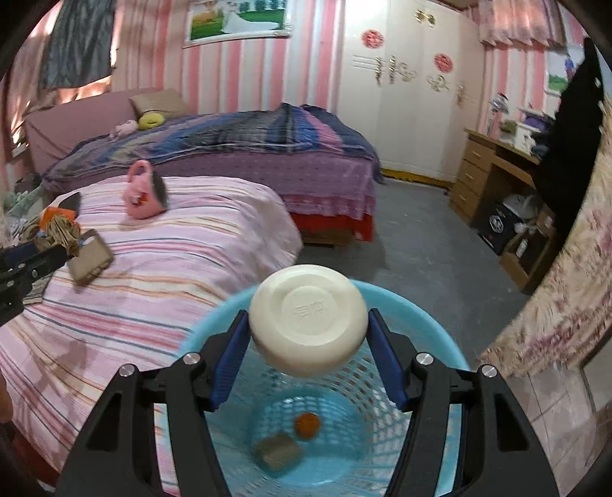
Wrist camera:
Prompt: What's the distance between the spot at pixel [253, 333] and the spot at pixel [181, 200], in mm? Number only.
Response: 369

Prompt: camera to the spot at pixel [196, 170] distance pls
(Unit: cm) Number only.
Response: 84.3

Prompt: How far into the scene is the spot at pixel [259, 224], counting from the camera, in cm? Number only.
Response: 42.2

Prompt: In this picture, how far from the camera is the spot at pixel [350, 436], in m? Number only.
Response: 0.282

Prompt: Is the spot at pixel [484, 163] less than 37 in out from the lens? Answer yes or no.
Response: no

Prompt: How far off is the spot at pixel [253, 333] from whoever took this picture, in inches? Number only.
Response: 4.1

